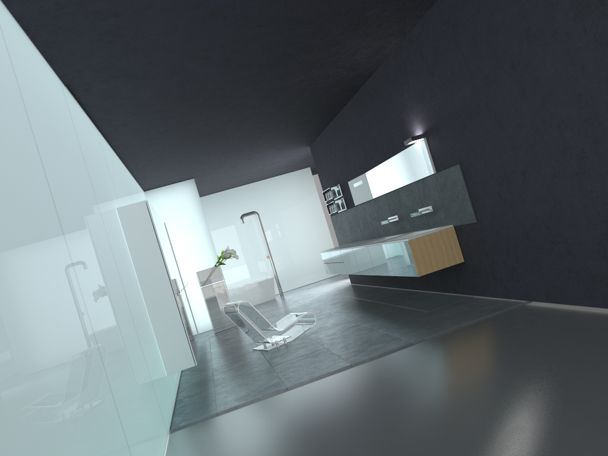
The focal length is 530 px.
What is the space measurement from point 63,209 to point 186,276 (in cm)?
898

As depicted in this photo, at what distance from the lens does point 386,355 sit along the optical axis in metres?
5.92

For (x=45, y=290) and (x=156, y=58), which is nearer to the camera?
(x=45, y=290)

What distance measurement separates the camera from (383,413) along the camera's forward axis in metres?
4.24

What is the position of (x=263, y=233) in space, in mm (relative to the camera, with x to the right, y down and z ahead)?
(-1283, -184, 16605)

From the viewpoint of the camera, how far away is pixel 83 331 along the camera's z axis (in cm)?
328

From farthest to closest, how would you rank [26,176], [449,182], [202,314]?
[202,314] > [449,182] > [26,176]

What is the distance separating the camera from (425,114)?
742 cm

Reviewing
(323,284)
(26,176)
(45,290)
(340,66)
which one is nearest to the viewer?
(45,290)

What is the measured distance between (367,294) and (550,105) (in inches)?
260

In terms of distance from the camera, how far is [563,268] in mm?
5545

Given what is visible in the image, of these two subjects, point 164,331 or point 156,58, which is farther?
point 164,331

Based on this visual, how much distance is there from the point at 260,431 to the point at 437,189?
4.52 metres

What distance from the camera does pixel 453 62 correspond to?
20.9 feet

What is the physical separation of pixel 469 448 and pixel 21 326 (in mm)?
2603

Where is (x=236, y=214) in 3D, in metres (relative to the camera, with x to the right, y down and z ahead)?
(-2.23, -0.81, 17.23)

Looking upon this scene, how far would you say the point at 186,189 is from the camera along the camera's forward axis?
43.3 feet

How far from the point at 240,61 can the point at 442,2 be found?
2.50 metres

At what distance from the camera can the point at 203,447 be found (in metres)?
4.73

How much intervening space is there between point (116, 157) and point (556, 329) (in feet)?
22.9

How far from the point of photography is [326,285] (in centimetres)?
1545

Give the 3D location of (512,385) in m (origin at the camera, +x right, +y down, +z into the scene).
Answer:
(1.59, 1.11, 4.01)

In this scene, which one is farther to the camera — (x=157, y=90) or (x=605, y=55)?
(x=157, y=90)
